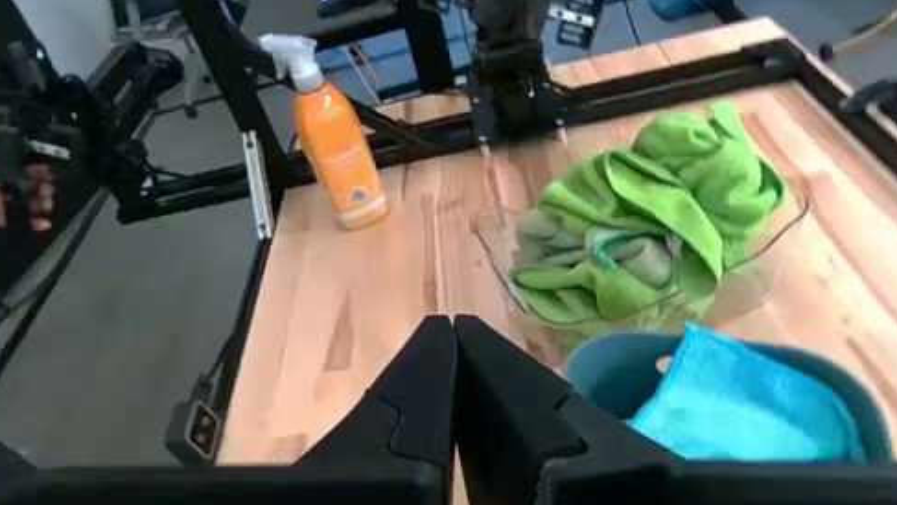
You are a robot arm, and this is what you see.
For this image, determine the depth of the orange spray bottle. 71.4 cm.
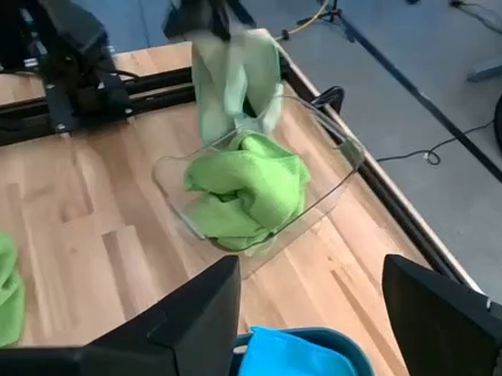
For this image, determine the depth of the green towel at (253,177). 41.7 cm.
